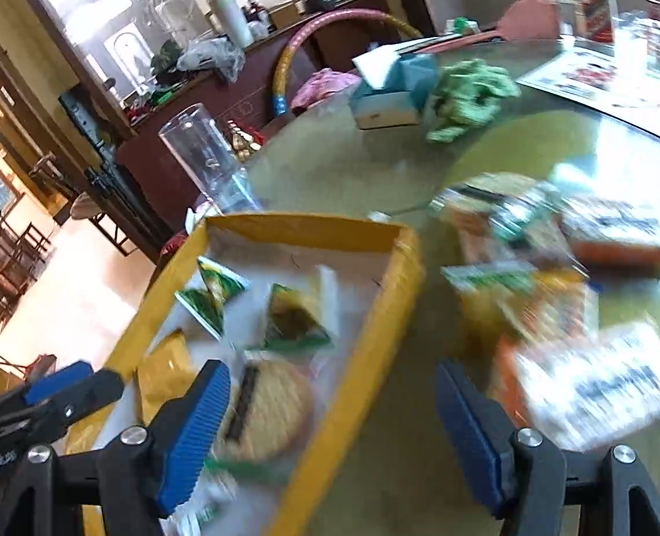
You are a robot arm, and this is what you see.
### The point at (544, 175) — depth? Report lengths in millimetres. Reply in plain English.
The point at (544, 175) sits 276 millimetres from the camera.

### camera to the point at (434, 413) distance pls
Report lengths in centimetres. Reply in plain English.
From the viewpoint of this photo, the point at (434, 413) is 21.5 centimetres away.

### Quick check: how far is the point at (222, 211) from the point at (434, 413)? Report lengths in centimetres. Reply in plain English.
The straight-line distance between the point at (222, 211) and the point at (434, 413) is 35.5 centimetres.

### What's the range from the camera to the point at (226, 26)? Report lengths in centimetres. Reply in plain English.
From where the picture was taken, the point at (226, 26) is about 106.5 centimetres away.

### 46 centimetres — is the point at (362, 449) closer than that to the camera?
yes

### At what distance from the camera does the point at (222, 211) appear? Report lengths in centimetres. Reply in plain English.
The range from the camera to the point at (222, 211) is 44.5 centimetres.

